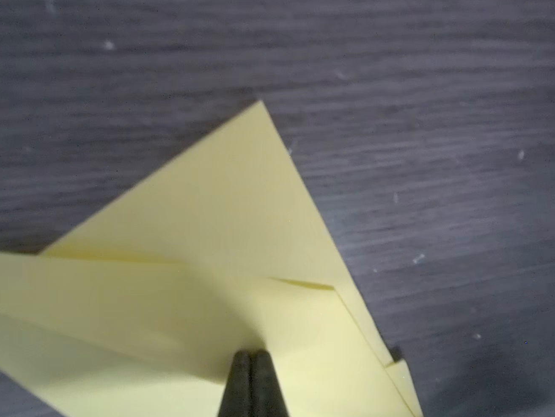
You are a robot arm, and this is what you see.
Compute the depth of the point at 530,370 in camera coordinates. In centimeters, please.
Somewhere near 14.5 cm.
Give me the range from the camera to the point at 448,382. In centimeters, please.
Somewhere near 13.1 cm.
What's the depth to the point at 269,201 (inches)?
It's 3.1 in away.
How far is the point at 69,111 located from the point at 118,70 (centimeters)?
Straight line: 1.4 cm.
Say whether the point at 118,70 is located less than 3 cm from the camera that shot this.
No.
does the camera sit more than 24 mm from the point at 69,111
Yes.
